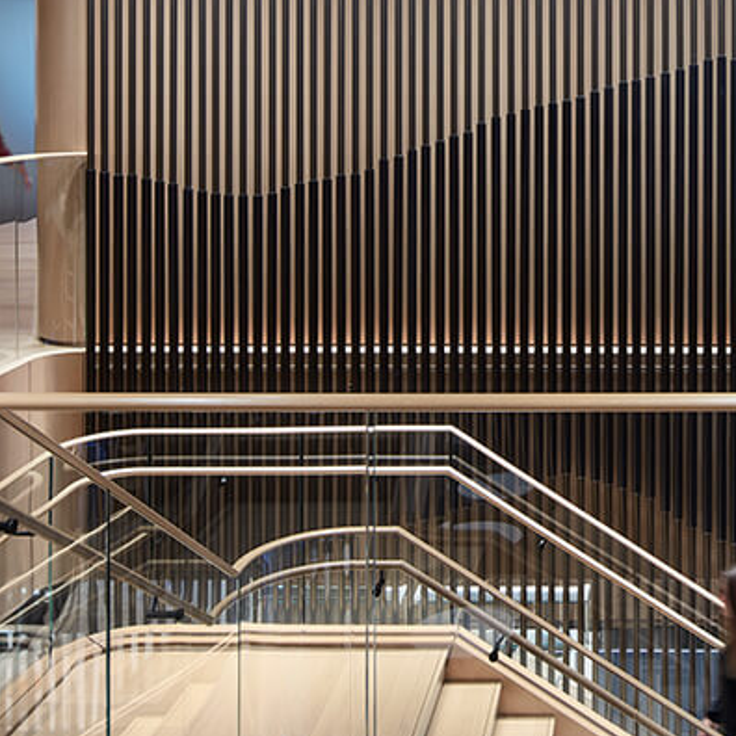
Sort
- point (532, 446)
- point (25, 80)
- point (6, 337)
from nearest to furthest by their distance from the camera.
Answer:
point (532, 446) → point (6, 337) → point (25, 80)

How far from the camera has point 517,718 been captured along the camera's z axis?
3.16 m

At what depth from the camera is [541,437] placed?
3100 mm

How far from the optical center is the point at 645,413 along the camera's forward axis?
3007 mm

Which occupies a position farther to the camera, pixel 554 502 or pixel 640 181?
pixel 640 181

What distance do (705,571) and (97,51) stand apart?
22.7 feet

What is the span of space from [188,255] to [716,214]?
295 centimetres

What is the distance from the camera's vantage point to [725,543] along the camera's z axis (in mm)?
3106

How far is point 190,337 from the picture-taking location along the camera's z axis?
9.37 meters

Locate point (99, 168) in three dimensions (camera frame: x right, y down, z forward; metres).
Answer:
(-1.51, -1.13, 9.37)

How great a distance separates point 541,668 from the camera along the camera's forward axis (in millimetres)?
3193

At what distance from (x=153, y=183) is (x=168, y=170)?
0.11 m

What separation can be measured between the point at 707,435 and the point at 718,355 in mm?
6133

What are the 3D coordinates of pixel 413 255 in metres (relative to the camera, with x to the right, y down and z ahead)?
(0.26, -0.63, 9.25)

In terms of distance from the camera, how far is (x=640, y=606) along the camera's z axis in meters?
3.15

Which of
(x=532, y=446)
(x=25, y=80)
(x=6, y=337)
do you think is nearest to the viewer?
(x=532, y=446)

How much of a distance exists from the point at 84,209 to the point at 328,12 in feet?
5.77

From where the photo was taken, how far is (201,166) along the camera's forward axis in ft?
30.6

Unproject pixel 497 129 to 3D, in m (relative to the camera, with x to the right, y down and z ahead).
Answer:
(0.72, -1.33, 9.17)

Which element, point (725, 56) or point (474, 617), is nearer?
point (474, 617)

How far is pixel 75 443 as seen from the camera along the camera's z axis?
580 centimetres

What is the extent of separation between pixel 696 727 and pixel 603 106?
21.0 ft

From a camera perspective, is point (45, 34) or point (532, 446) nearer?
point (532, 446)
